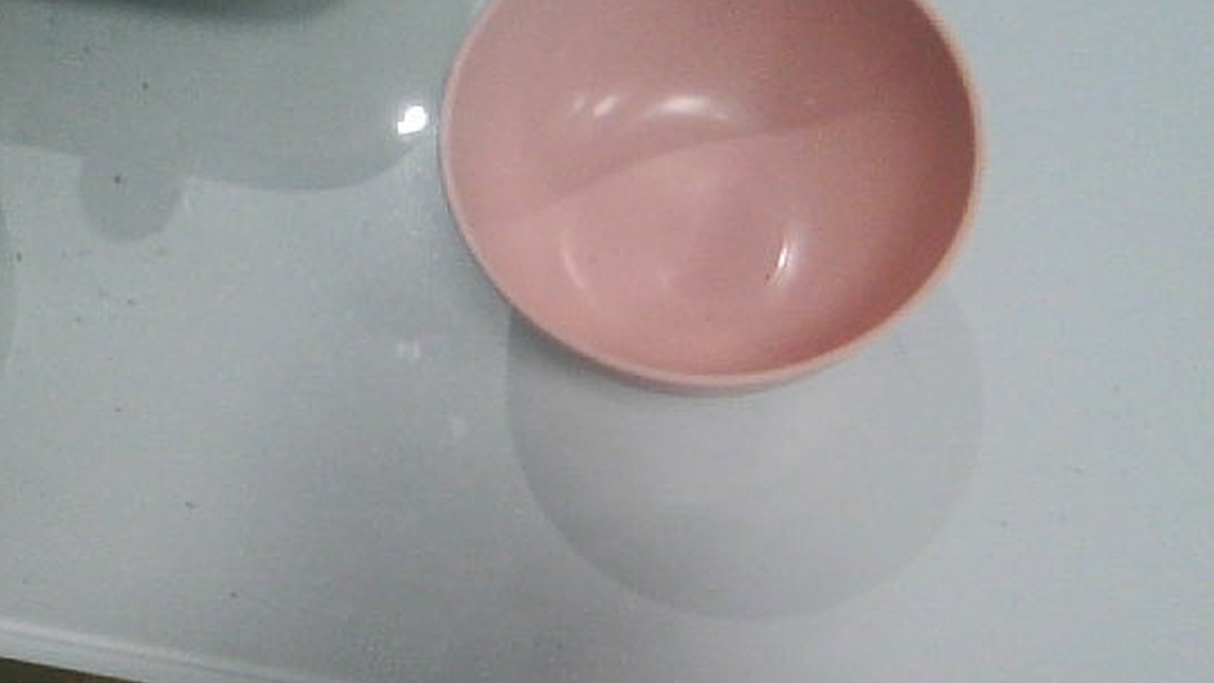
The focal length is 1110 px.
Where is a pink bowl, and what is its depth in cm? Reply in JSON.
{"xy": [710, 175], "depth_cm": 32.8}
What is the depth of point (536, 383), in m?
0.322
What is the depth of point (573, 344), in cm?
25.7
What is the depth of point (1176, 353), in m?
0.324
